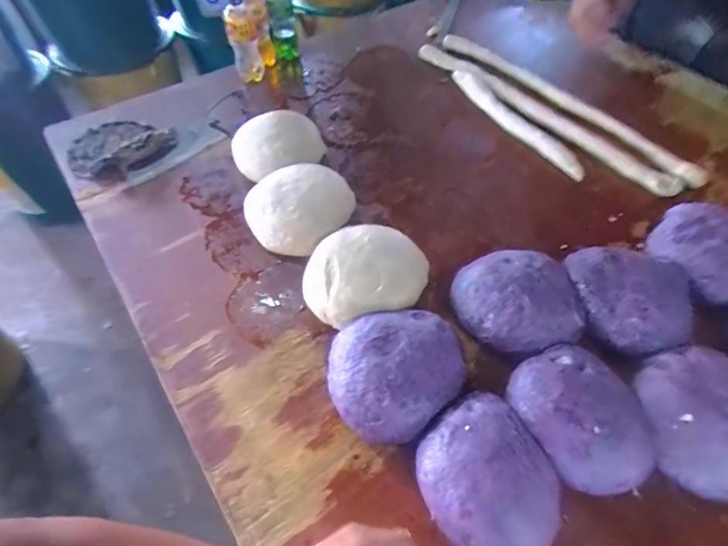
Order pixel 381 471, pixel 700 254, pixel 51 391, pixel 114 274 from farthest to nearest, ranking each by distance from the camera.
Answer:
pixel 51 391 > pixel 114 274 > pixel 700 254 > pixel 381 471

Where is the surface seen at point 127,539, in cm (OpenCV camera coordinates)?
(-18.9, 21.2, 34.7)

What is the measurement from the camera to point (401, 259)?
0.598 metres

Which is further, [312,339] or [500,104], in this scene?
[500,104]

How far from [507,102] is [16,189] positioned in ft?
6.544

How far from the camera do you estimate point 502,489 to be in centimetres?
42.5

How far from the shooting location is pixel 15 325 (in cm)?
159.5

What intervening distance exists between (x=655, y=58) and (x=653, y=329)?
2.309ft

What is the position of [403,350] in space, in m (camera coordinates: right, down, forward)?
(0.047, 0.092, 0.515)

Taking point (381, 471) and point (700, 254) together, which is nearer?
point (381, 471)

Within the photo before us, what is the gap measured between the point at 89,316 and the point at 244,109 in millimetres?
1128

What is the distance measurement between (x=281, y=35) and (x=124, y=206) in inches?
20.51

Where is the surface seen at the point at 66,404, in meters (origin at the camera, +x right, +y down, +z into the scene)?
(-0.977, 0.434, 1.435)

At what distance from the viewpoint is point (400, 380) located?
0.495 metres

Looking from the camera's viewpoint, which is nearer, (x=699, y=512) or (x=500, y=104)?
(x=699, y=512)

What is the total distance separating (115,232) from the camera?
72.3cm

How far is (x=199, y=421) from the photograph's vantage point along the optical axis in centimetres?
53.1

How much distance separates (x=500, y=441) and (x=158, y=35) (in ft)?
7.047

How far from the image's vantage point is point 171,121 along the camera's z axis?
90.2 centimetres

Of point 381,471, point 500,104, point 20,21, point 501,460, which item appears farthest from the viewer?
point 20,21

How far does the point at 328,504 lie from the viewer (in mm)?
476

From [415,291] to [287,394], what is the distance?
220 mm

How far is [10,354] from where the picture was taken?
4.742 feet
